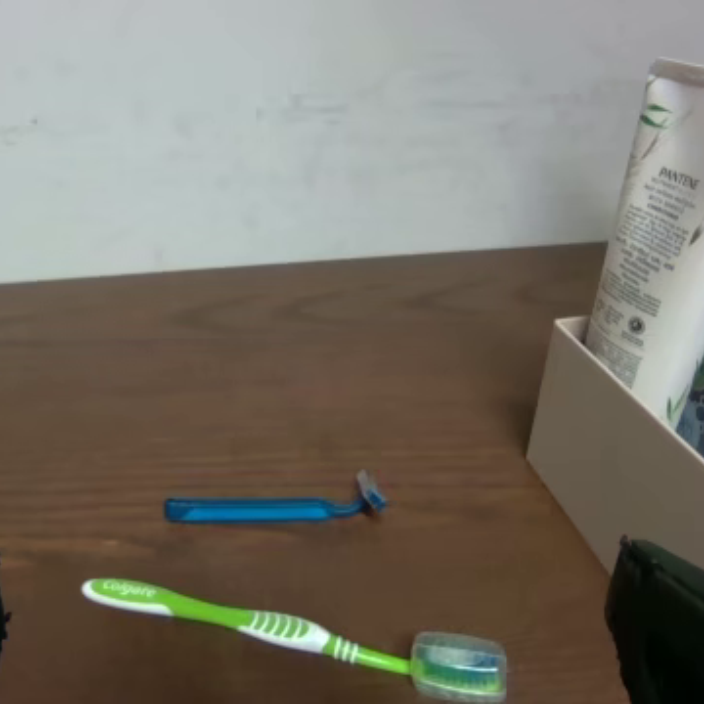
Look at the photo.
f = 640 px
The gap from the gripper tips to the toothbrush at x=454, y=665 is around 7 inches.
